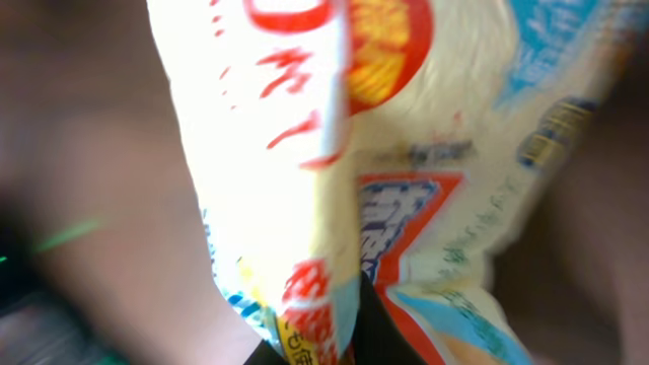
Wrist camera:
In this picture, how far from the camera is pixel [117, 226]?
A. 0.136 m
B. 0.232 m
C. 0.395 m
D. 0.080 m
B. 0.232 m

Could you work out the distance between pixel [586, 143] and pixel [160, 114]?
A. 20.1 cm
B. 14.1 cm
A. 20.1 cm

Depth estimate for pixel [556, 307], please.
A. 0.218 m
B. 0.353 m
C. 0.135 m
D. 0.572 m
C. 0.135 m

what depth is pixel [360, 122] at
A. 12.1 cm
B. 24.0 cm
A. 12.1 cm

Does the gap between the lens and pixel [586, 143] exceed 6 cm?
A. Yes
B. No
A. Yes

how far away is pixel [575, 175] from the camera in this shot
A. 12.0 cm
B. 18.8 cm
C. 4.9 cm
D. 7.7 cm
A. 12.0 cm

